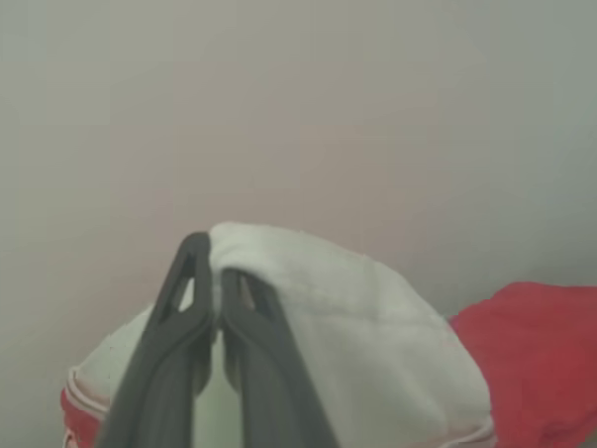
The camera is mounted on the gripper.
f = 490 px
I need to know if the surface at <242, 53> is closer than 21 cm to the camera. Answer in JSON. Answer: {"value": false}
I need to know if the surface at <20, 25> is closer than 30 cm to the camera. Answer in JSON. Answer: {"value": true}
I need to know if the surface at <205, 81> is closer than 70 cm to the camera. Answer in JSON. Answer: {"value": true}
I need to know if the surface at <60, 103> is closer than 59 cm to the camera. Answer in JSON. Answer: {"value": true}
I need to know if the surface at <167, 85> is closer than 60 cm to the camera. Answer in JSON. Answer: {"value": true}
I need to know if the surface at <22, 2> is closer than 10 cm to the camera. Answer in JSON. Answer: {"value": false}
